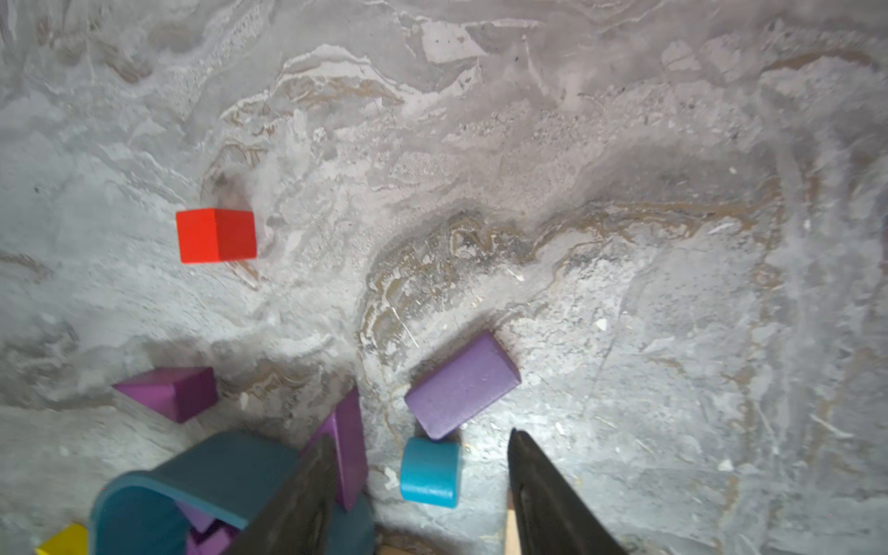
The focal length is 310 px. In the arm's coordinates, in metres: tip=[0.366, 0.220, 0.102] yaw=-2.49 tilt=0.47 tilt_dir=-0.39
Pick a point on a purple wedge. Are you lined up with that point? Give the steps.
Purple wedge: pixel (169, 391)
Where the gripper would land: (462, 365)
Offset right in the picture ≈ -0.191 m
Offset up in the picture ≈ -0.029 m
Picture right, in the arm's axes = (cos(yaw), sin(yaw)) = (cos(-2.49), sin(-2.49)) = (-0.795, -0.606)
Picture up, in the arm's axes = (-sin(yaw), cos(yaw)) = (0.606, -0.795)
Move = offset right × picture right + offset up × picture up = -0.191 × (-0.795, -0.606) + (-0.029) × (0.606, -0.795) = (0.134, 0.139) m
Target = tip + move = (0.366, 0.220) + (0.134, 0.139) = (0.500, 0.359) m
Length of the move = √(0.134² + 0.139²) = 0.193 m
Lined up (within 0.02 m)? 0.193 ≥ 0.02, so no
